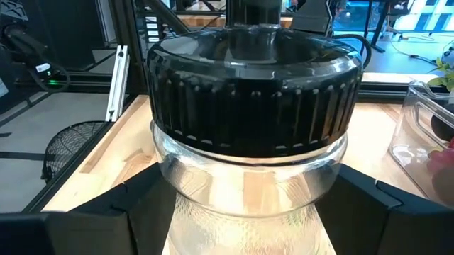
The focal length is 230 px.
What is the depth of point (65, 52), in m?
2.61
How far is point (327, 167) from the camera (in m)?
0.07
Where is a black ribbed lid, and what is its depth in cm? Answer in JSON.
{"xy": [254, 86], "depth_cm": 4.8}
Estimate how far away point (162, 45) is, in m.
0.06
